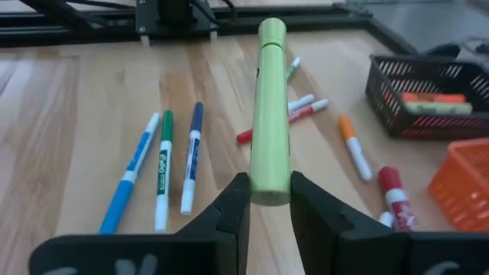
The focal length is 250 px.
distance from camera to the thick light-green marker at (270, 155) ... 10.1 centimetres
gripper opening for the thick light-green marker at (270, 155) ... 1.6 centimetres
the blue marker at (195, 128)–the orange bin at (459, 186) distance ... 24.6 centimetres
